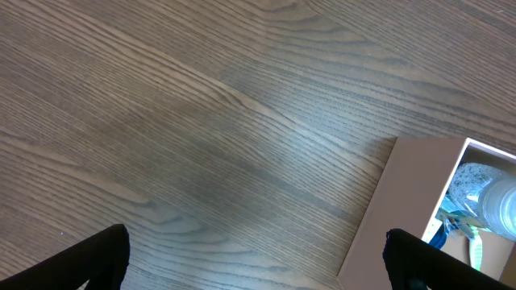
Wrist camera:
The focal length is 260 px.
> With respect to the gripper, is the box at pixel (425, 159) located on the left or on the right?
Right
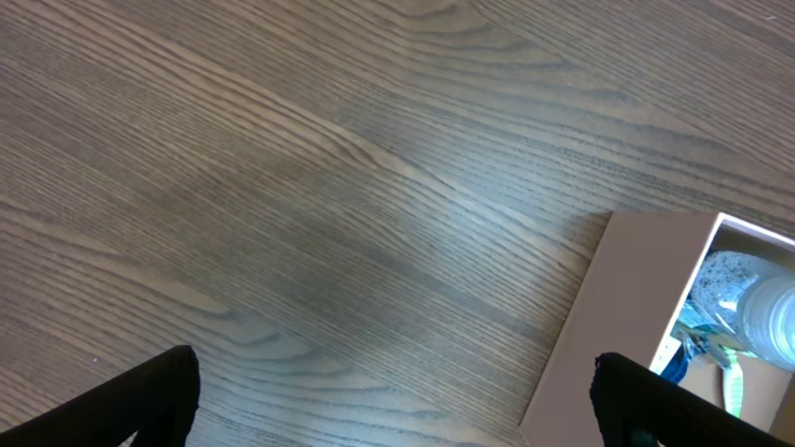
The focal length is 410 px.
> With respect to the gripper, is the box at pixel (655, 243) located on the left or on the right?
Right
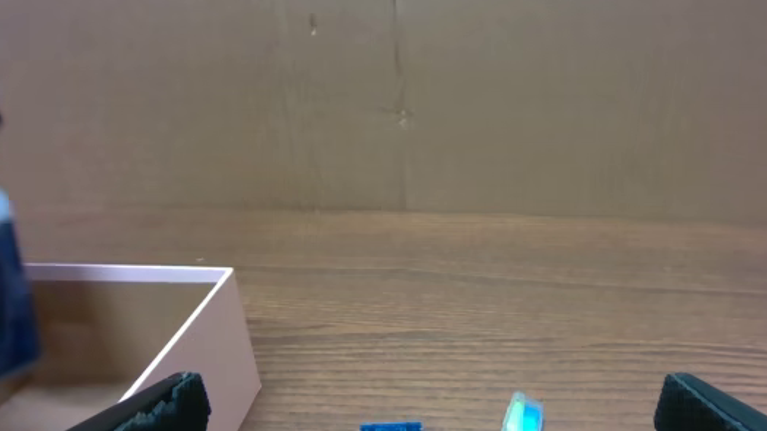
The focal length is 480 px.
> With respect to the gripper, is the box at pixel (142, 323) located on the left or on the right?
Left
